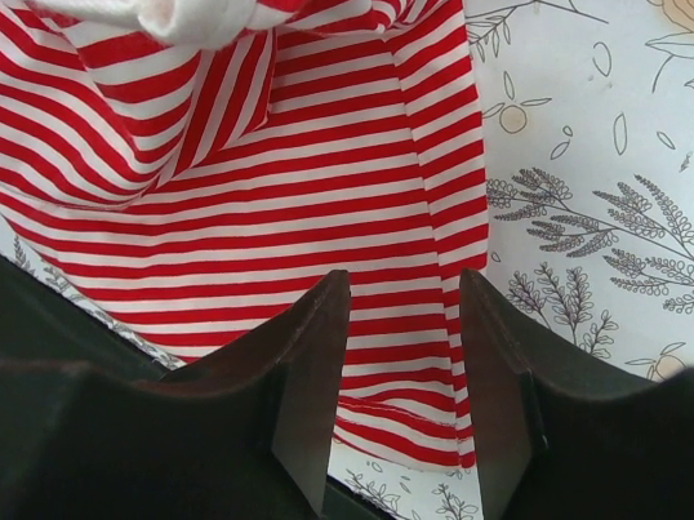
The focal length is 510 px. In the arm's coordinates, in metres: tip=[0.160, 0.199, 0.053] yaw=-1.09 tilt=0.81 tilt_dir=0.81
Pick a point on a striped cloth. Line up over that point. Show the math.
Striped cloth: at (191, 204)
Going straight down, the gripper lands at: (431, 261)
Error right in the picture ≈ -0.102 m
Error up in the picture ≈ 0.017 m
Picture right, in the arm's axes = (cos(yaw), sin(yaw)) = (cos(-1.09), sin(-1.09)) = (0.462, -0.887)
Picture up, in the arm's axes = (-sin(yaw), cos(yaw)) = (0.887, 0.462)
Move = error right × picture right + error up × picture up = -0.102 × (0.462, -0.887) + 0.017 × (0.887, 0.462) = (-0.032, 0.098) m
Target = tip + move = (0.160, 0.199) + (-0.032, 0.098) = (0.128, 0.297) m
Length of the move = √((-0.032)² + 0.098²) = 0.103 m
Lined up already (within 0.02 m)? 0.103 ≥ 0.02, so no
